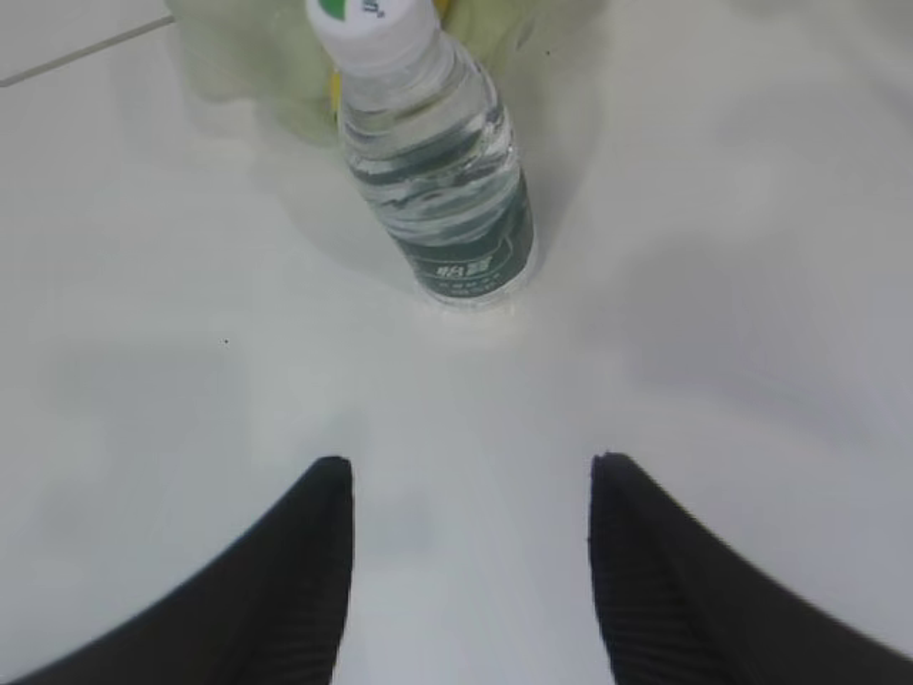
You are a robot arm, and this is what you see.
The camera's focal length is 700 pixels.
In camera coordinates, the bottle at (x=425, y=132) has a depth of 8.5 inches.
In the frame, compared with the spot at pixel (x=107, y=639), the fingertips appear higher.
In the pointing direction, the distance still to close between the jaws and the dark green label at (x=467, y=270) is 6.7 inches.
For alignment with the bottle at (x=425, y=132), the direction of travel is left.
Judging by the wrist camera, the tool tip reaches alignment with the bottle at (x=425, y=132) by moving up.
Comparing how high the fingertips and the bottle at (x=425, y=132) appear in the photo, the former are lower.
